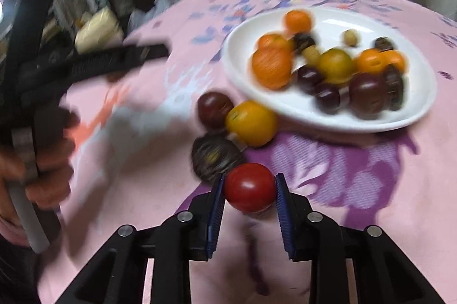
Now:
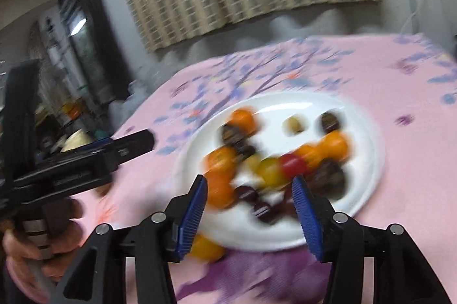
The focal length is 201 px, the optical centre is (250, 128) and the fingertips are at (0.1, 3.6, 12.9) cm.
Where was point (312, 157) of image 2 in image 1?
[376, 61]
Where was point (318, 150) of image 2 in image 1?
[382, 57]
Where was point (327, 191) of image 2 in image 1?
[390, 93]
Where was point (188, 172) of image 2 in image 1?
[234, 52]
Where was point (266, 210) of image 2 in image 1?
[330, 92]
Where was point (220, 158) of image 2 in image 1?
[279, 40]
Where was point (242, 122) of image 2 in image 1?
[297, 20]
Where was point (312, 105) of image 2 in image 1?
[367, 29]
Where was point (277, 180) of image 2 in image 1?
[342, 72]
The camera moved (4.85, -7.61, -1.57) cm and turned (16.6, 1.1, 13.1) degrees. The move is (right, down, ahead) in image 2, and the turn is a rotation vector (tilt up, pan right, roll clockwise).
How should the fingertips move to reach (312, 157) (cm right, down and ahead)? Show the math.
In image 1: (376, 61)
Lens distortion: too large to triangulate
Depth by eye: about 20.2 cm
Right of the camera: about 6.4 cm
Down from the camera: about 3.0 cm
Offset = (right, down, depth) - fingertips = (6.4, 3.0, 20.2) - (0.1, 3.6, 12.9) = (6.3, -0.6, 7.3) cm
Between the fingers? no
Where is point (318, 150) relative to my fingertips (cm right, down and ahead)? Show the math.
In image 1: (382, 57)
Lens distortion: too large to triangulate
Depth by eye: about 20.8 cm
Right of the camera: about 7.3 cm
Down from the camera: about 2.3 cm
Offset = (right, down, depth) - fingertips = (7.3, 2.3, 20.8) - (0.1, 3.6, 12.9) = (7.2, -1.3, 7.9) cm
Between the fingers? no
